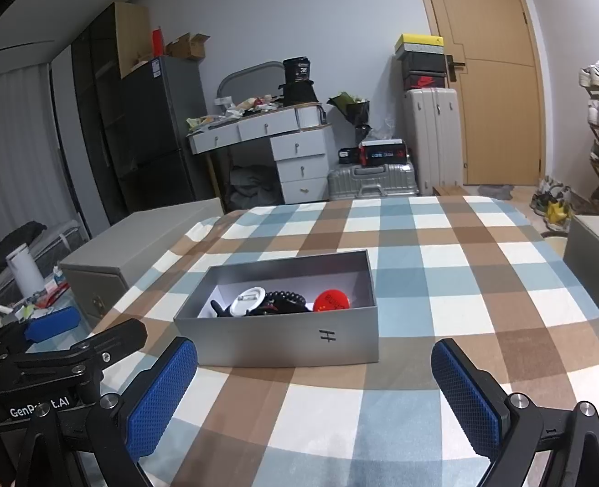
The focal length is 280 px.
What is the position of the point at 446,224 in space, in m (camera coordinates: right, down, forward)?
(0.255, -0.036, 0.442)

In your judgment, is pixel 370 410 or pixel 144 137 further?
pixel 144 137

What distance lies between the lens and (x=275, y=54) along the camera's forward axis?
5.927 ft

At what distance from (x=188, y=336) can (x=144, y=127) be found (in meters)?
2.179

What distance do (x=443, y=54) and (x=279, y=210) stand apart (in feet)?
4.877

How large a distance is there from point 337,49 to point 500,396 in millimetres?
2207

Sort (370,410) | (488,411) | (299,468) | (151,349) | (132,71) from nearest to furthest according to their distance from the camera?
(488,411) → (299,468) → (370,410) → (151,349) → (132,71)

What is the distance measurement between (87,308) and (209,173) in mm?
1628

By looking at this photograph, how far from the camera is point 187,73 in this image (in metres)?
1.830

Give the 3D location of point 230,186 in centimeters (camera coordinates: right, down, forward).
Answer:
(-52.8, -43.8, 207.3)

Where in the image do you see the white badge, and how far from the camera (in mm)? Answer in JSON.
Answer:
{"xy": [248, 300], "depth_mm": 280}

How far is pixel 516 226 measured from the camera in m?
0.381

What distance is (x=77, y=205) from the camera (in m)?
2.438

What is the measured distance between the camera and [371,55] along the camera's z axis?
5.413 ft

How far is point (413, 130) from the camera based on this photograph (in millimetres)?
1466

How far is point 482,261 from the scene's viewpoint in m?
0.322

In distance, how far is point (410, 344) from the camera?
23.5 cm

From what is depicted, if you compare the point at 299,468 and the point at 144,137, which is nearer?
the point at 299,468
